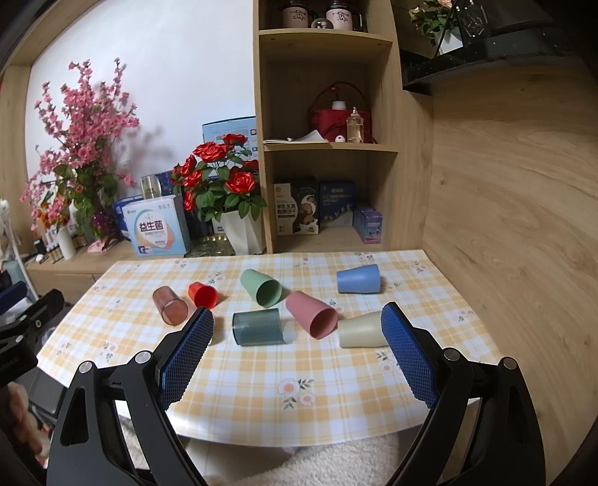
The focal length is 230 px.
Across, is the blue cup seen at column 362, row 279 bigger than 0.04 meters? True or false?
true
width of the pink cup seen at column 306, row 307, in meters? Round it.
Maybe 0.06 meters.
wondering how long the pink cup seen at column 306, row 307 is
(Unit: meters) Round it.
It's about 0.12 meters long.
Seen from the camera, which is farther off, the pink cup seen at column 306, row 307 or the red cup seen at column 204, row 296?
The red cup lies farther out.
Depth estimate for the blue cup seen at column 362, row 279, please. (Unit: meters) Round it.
It's 0.53 meters away.
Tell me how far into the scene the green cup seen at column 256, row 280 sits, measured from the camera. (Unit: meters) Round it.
Roughly 0.53 meters from the viewpoint.
